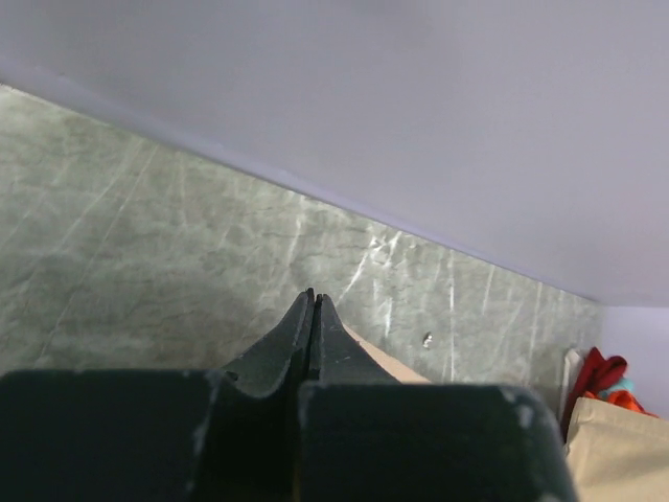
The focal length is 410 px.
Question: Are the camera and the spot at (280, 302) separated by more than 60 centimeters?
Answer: No

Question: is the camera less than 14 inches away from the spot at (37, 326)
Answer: Yes

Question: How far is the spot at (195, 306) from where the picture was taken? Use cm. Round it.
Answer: The camera is 22 centimeters from the spot at (195, 306).

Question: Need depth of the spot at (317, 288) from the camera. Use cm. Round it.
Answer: I'd say 28 centimeters.

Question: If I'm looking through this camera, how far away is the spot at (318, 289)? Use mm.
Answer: About 281 millimeters from the camera.

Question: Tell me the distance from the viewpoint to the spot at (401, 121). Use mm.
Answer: About 187 millimeters.

